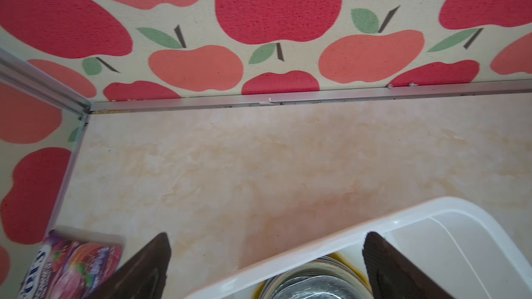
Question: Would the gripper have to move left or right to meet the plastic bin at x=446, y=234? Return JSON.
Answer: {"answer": "right"}

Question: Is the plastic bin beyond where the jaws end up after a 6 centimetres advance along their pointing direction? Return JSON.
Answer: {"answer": true}

